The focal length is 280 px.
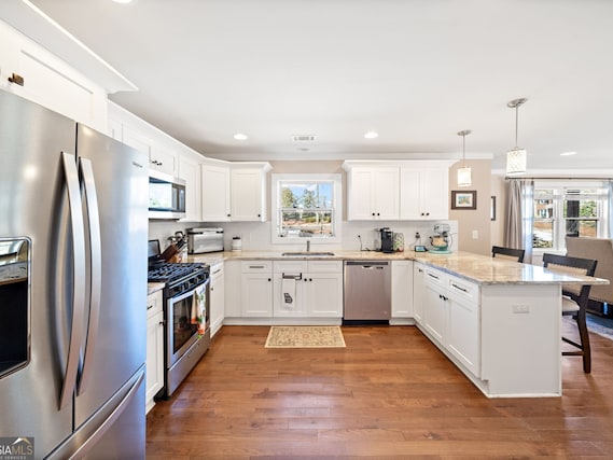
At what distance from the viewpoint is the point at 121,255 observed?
3.96 feet

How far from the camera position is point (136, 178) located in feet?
4.34

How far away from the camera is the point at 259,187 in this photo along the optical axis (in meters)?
4.03

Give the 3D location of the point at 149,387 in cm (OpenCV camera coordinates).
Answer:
(-107, 107, 193)

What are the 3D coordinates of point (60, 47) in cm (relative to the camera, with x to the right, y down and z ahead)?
(-107, -79, 124)

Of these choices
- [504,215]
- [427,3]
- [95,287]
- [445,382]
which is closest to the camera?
[95,287]

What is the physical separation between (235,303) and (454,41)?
3.39m

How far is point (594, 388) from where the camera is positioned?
2.24 meters

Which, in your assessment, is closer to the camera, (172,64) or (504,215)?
(172,64)

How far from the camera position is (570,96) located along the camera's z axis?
93.5 inches

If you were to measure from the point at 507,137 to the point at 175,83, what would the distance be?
377 cm

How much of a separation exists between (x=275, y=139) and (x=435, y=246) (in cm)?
268

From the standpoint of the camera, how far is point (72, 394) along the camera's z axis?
0.93 metres

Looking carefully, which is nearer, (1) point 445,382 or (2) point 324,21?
(2) point 324,21

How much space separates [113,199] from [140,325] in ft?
2.10

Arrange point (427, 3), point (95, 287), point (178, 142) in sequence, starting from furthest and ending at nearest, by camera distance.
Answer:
point (178, 142), point (427, 3), point (95, 287)

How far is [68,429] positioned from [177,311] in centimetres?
135

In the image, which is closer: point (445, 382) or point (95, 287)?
point (95, 287)

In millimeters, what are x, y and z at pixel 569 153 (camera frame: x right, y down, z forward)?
(4132, -1202, 4355)

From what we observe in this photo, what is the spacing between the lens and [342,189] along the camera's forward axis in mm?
4329

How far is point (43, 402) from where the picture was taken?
2.73ft

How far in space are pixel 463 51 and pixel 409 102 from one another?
76 cm

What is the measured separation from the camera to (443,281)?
2820 millimetres
